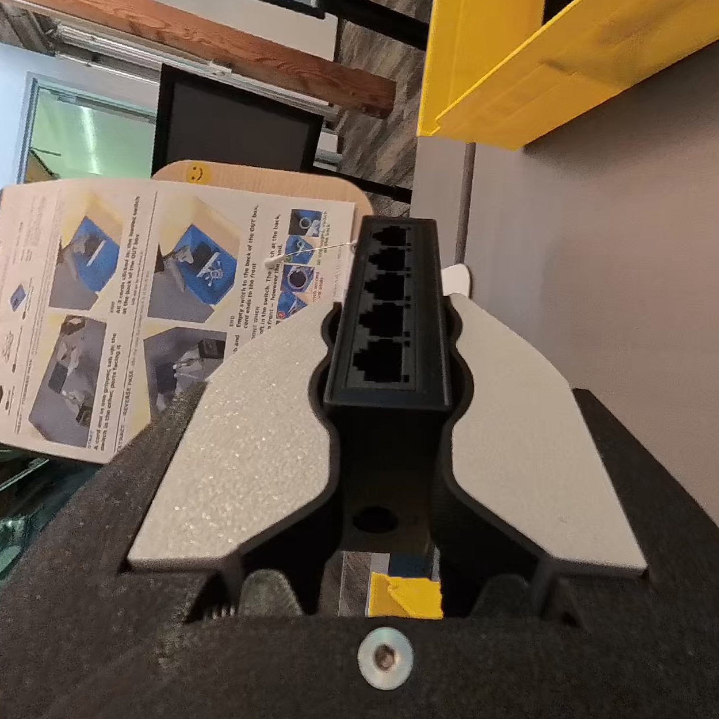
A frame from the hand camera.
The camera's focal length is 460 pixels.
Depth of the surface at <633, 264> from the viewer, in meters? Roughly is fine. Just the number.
0.30
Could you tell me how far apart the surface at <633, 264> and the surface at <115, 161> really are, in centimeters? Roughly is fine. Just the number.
491
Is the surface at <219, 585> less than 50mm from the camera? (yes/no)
no
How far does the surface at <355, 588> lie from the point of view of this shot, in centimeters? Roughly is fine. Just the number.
278
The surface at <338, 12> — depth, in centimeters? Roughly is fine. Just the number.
90
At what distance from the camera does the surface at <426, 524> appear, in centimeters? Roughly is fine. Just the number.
11
